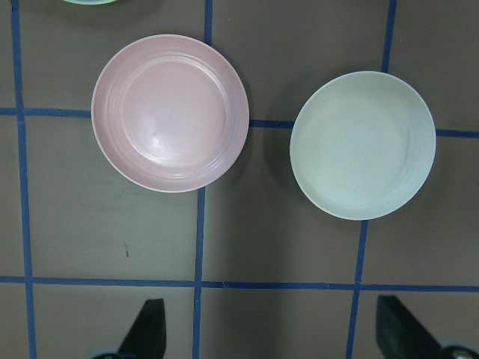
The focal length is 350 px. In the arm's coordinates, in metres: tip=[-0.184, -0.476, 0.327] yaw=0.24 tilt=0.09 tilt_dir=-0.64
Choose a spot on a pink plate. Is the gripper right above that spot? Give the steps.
Pink plate: pixel (170, 112)
Going straight down, the gripper lands at: (236, 179)
Error right in the image ≈ -0.090 m
Error up in the image ≈ 0.094 m
Image right, in the arm's axes = (cos(yaw), sin(yaw)) = (cos(0.24), sin(0.24)) = (0.971, 0.238)
Image up, in the arm's axes = (-sin(yaw), cos(yaw)) = (-0.238, 0.971)
Move = error right * image right + error up * image up = -0.090 * (0.971, 0.238) + 0.094 * (-0.238, 0.971) = (-0.110, 0.070) m
Goal = tip + move = (-0.184, -0.476) + (-0.110, 0.070) = (-0.294, -0.406) m
Length of the move = sqrt((-0.110)^2 + 0.070^2) = 0.130 m
Lined up (within 0.02 m)? 0.130 >= 0.02, so no
